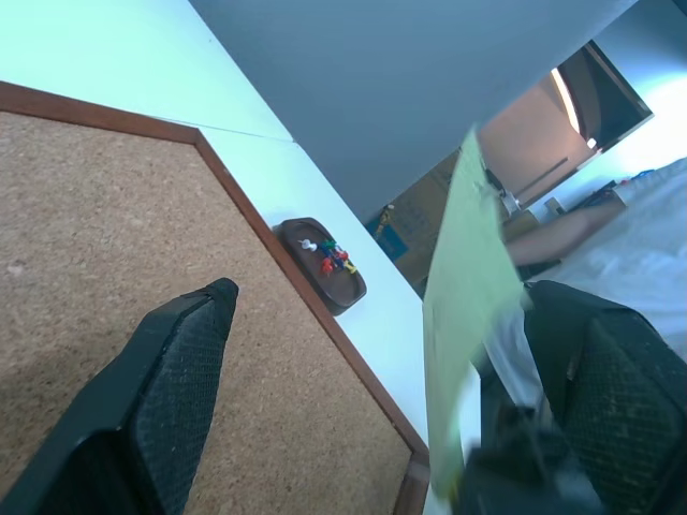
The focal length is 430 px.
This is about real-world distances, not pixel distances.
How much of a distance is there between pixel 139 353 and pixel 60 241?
0.13 metres

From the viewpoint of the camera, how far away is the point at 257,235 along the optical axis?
0.963 ft

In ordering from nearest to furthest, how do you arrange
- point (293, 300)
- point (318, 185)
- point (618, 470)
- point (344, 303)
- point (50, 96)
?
point (618, 470)
point (50, 96)
point (293, 300)
point (344, 303)
point (318, 185)

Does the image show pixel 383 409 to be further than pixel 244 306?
Yes

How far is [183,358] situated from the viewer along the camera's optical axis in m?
0.07

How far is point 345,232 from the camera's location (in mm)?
497

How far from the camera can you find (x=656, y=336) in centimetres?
6.9

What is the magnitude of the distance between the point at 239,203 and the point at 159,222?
0.280ft

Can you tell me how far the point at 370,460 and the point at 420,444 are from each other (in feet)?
0.20

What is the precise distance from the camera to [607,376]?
0.07 metres

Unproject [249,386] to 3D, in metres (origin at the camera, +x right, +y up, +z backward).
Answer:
(-0.044, -0.059, -0.196)

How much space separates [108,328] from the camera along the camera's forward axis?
0.16 meters

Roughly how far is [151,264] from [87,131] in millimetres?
85

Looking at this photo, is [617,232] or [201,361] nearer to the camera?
[201,361]

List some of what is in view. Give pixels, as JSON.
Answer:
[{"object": "green note", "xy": [467, 312]}]

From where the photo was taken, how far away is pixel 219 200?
11.08 inches

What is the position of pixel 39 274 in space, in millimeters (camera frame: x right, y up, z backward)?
(-108, -5, -148)

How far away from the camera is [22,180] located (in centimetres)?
16.6
